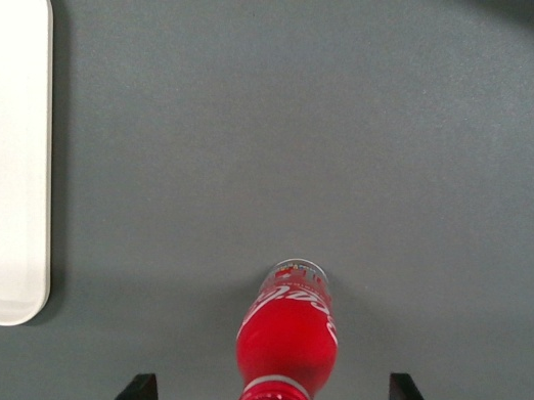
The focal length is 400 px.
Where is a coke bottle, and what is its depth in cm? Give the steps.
Position in the image: (285, 337)
Edges: (239, 365), (329, 372)
Size in pixels = sqrt((329 - 239)**2 + (372 - 365)**2) = 90 px
True size ~ 4.2 cm
Depth = focal length * true size / size in pixels = 400 * 4.2 / 90 = 18.7 cm
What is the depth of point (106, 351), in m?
0.321
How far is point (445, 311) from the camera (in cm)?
30.9
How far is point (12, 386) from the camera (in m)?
0.328
